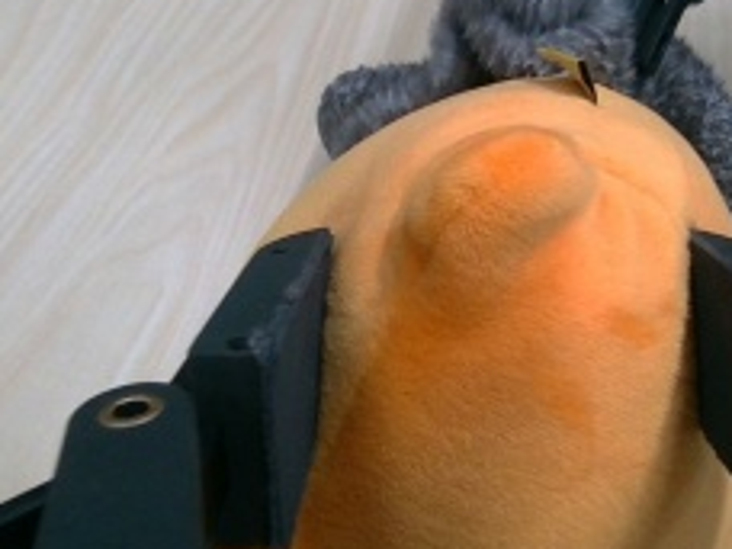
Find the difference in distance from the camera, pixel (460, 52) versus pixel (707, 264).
7.8cm.

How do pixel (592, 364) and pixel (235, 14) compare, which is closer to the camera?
Pixel (592, 364).

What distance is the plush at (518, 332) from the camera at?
8.1cm.

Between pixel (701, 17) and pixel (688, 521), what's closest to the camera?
Pixel (688, 521).

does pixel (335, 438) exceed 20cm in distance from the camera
No.

